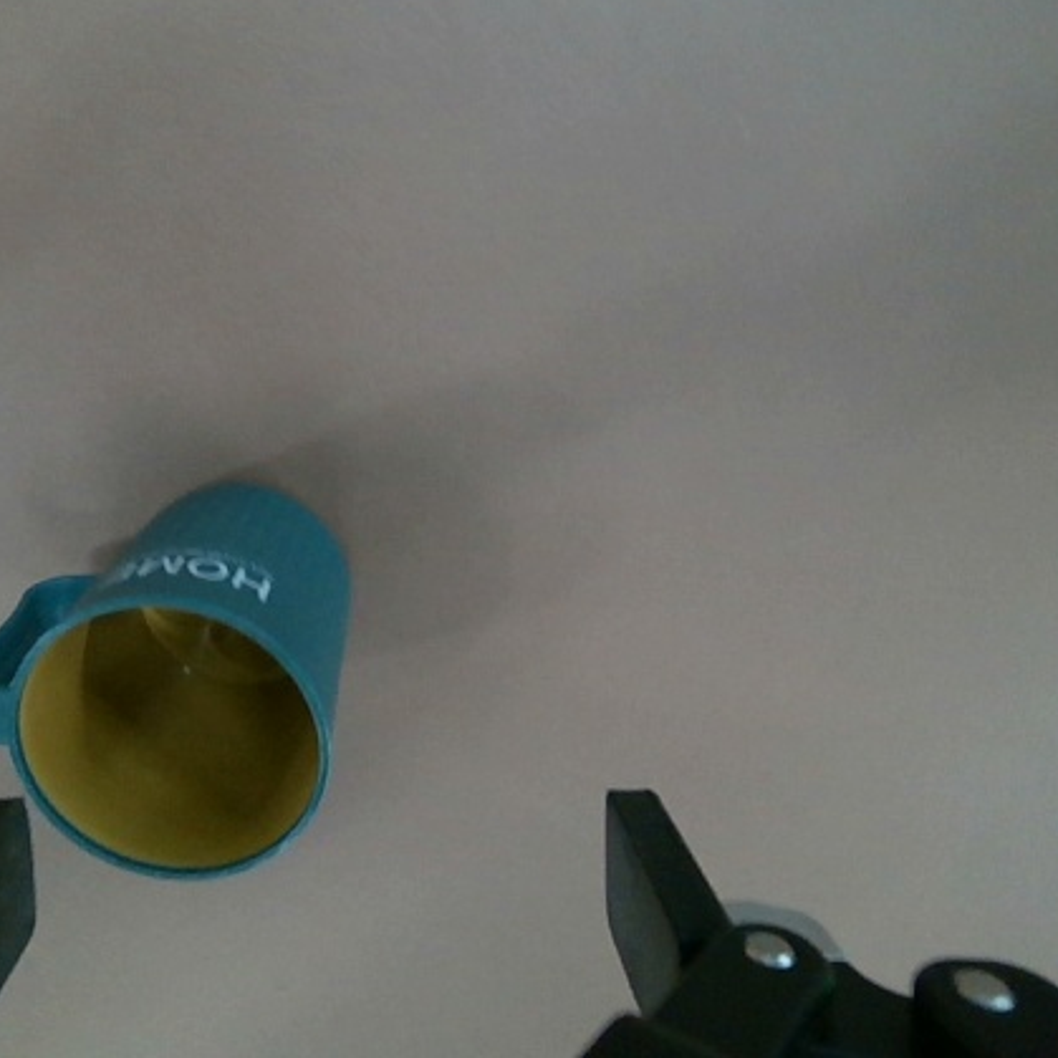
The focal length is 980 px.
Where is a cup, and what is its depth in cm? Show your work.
Pixel: (157, 693)
Endpoints: (56, 824), (332, 533)
Span in pixels = √((332 − 56)² + (824 − 533)²) = 401 px
Physical span ≈ 11.6 cm
Depth = focal length × physical span ÷ span in pixels = 980 × 11.6 ÷ 401 = 28.3 cm
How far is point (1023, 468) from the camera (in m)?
0.309
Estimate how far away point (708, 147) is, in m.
0.285
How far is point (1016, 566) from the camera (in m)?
0.319
